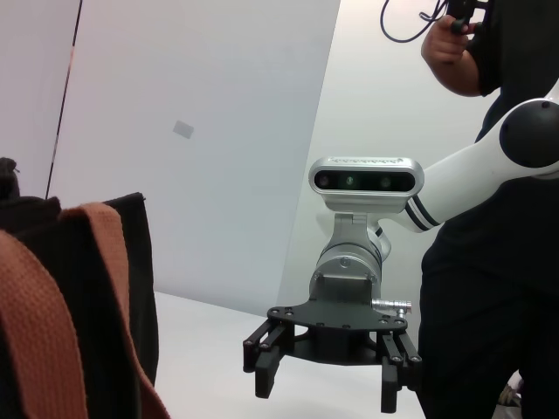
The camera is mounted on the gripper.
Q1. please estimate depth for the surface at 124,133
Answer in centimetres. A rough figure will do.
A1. Looks like 87 cm.

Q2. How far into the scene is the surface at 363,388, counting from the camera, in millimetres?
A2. 630 mm from the camera.

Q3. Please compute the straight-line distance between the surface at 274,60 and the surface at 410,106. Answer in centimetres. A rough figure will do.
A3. ~108 cm

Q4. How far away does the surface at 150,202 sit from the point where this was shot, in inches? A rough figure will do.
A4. That's 35 in.

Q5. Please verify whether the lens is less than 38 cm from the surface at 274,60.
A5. no

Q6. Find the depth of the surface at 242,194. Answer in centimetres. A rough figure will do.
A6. About 87 cm from the camera.

